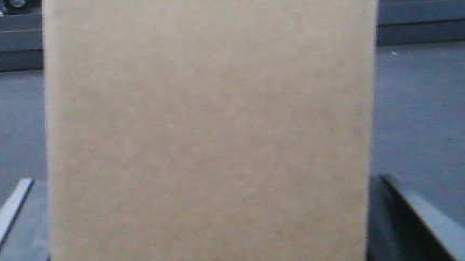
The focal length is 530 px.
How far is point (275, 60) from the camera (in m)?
0.076
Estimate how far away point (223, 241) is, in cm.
8.3
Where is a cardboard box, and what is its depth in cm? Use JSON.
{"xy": [210, 75], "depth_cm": 7.6}
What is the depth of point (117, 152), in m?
0.079
